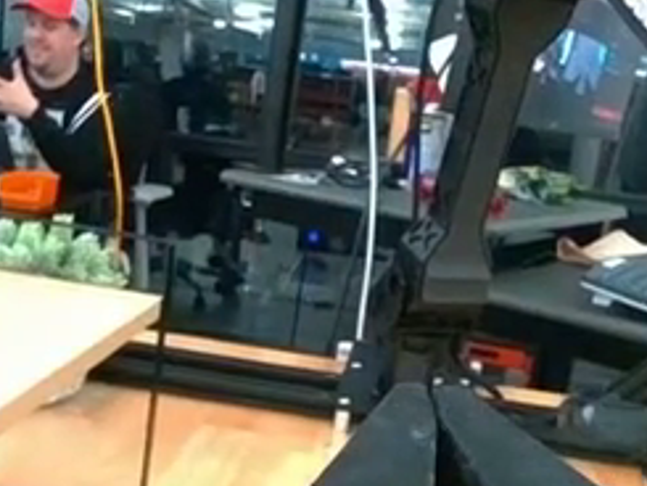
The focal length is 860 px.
The spot at (516, 180) is how far from the spot at (188, 154) (feet)? A rough figure will do. about 6 feet
Quick one: depth of the spot at (59, 6) (feet)? A rough figure will do. about 8 feet
From where this photo was taken, how far away is the spot at (25, 151) (feet)? A rough figure will do. about 7 feet
Camera-to-spot at (635, 265) range (feet)? A rough figure will do. about 4 feet
Please tell me whether the spot at (120, 408) or the spot at (188, 154) is farther from the camera. the spot at (188, 154)
Quick check: how far is the spot at (635, 265) from the spot at (25, 151) (feet)? A rough figure will do. about 5 feet
Given the spot at (566, 11) and the spot at (516, 180), return the one closer to the camera. the spot at (566, 11)
